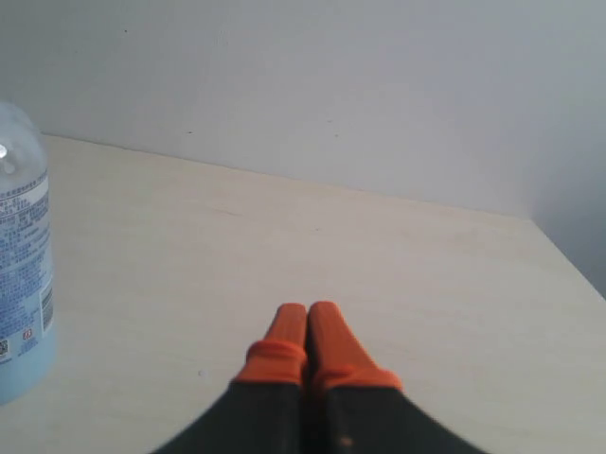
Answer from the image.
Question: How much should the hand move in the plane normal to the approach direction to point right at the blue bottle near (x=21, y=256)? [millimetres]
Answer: It's 152 mm to the left and 40 mm down.

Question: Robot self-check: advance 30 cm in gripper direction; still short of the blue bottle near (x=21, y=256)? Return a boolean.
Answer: false

